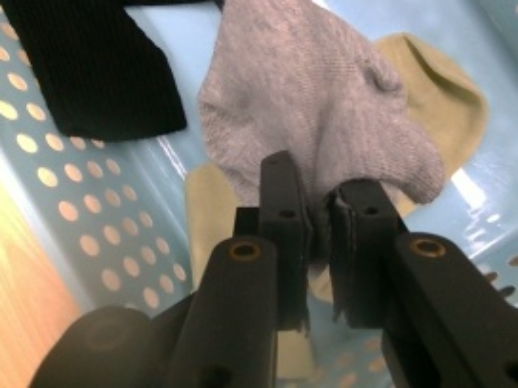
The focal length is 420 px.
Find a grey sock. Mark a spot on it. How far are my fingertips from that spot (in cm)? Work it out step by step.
Where the fingertips would meet: at (306, 183), depth ≈ 11.2 cm
Grey sock: at (318, 103), depth ≈ 10.4 cm
Forward = object depth - fingertip depth = 10.4 - 11.2 = -0.8 cm
Right of the fingertips ≈ 0.3 cm
Down from the fingertips ≈ -2.1 cm
Total distance = √(forward² + right² + down²) = √((-0.8)² + 0.3² + (-2.1)²) = 2.3 cm
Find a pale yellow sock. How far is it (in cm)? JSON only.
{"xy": [431, 94], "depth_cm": 19.5}
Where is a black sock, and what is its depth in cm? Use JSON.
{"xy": [79, 37], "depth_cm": 19.7}
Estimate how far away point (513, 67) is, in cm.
19.6
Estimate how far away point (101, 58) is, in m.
0.199
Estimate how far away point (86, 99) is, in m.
0.187
